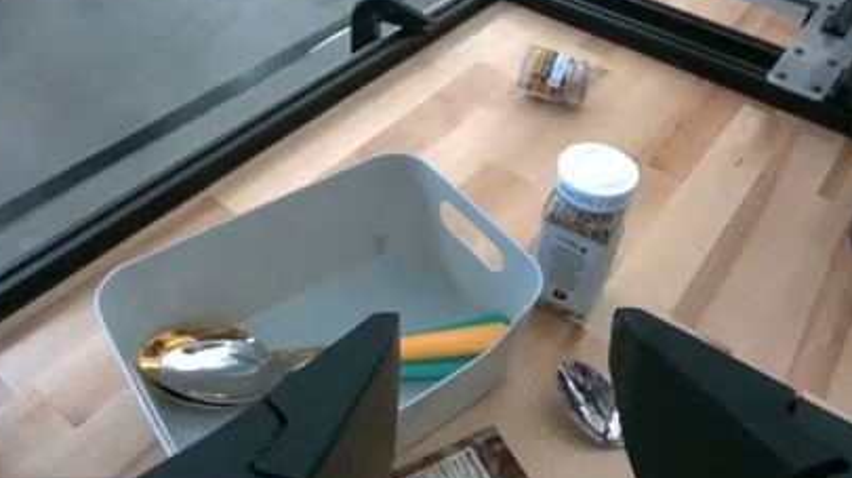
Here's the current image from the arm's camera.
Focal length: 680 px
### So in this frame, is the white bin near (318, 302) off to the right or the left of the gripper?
left

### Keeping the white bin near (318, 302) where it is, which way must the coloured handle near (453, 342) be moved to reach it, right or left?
left

